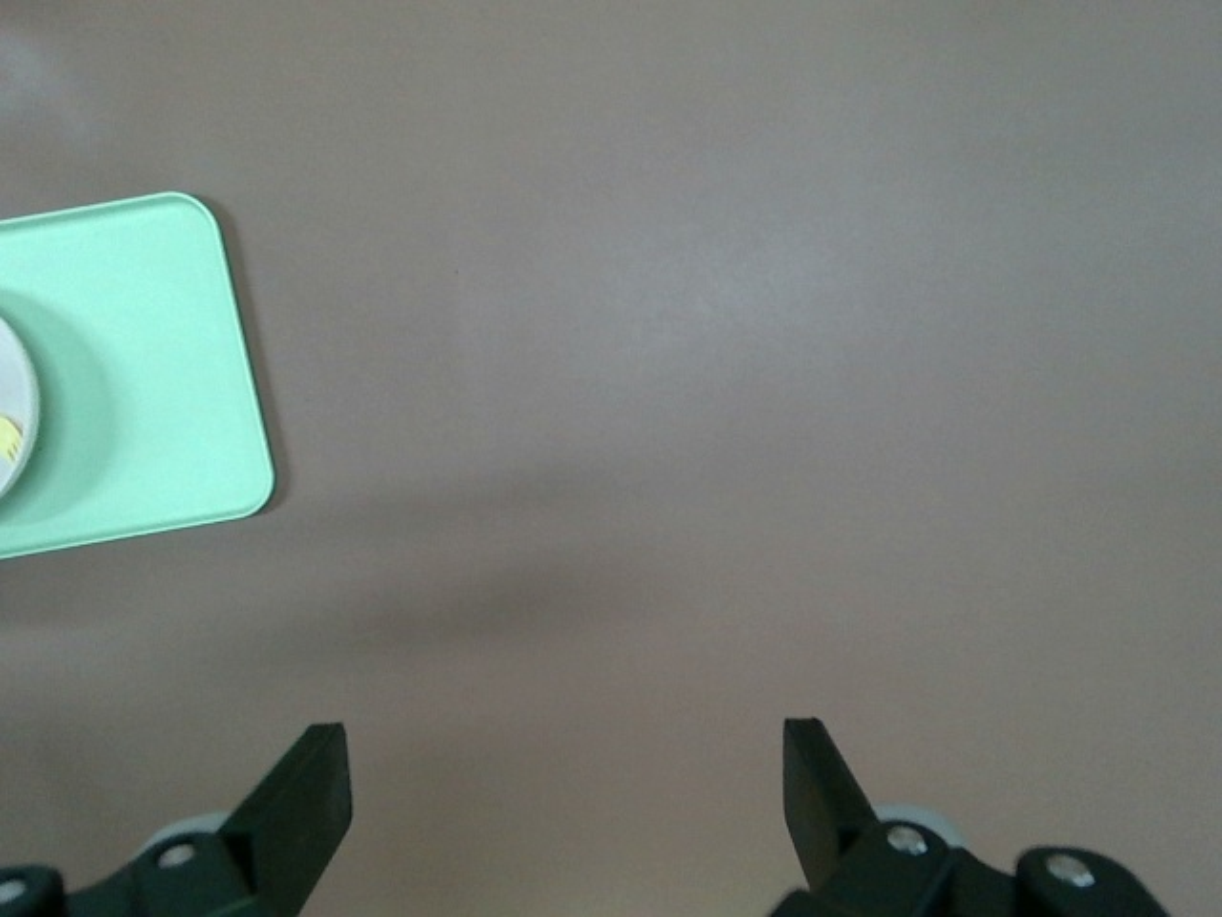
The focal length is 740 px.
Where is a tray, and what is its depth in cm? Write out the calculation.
Pixel: (117, 291)
Edge pixels: (85, 208), (140, 534)
Size in the image = sqrt((140 - 85)^2 + (534 - 208)^2) = 331 px
Physical size: about 26.8 cm
Depth = focal length * physical size / size in the image = 740 * 26.8 / 331 = 59.9 cm
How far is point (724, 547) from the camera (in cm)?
62.6
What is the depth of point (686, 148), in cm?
58.7
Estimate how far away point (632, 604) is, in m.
0.632
